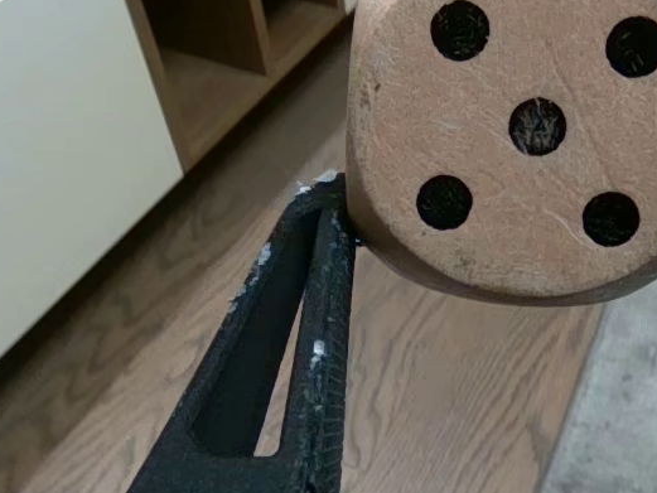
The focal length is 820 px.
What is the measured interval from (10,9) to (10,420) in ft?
1.456

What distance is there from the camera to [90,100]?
0.808m

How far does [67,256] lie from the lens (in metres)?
0.857

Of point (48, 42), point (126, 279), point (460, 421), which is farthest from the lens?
point (126, 279)

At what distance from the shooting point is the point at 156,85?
0.878 metres

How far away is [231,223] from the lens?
108.1 centimetres

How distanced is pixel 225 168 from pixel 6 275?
0.408 meters

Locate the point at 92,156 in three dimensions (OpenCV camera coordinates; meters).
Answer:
(-0.226, -0.088, 0.839)

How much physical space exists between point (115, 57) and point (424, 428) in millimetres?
474

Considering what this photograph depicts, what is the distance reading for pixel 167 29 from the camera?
3.637 ft

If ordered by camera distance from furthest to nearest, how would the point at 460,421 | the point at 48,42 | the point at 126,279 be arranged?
the point at 126,279 → the point at 460,421 → the point at 48,42

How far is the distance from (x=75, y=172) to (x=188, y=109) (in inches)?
9.78

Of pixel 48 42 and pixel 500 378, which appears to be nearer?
pixel 48 42

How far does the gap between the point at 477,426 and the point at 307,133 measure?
0.524m

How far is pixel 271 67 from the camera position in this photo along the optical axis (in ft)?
3.530

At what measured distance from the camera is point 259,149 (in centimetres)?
117.3

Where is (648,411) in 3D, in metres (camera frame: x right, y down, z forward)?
(0.328, 0.169, 0.808)

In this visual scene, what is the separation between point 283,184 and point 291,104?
0.167 m

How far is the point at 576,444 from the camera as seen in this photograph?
0.799 m

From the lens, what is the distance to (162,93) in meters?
0.892

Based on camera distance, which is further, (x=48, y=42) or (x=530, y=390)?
(x=530, y=390)

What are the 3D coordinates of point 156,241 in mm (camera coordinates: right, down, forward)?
(-212, -8, 1076)
